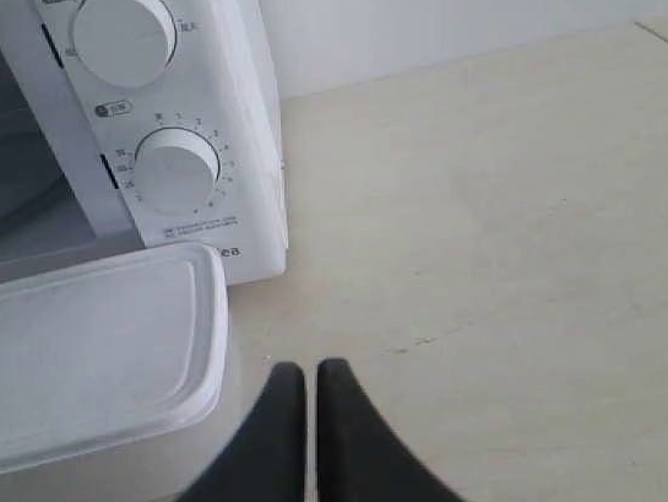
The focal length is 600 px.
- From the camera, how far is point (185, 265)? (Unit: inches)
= 14.2
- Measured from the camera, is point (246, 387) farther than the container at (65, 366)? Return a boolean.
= True
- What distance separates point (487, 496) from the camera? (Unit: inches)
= 11.0
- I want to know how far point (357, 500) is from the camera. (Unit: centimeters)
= 7.1
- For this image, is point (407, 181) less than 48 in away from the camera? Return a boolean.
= True
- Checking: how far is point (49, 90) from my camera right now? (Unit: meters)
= 0.307
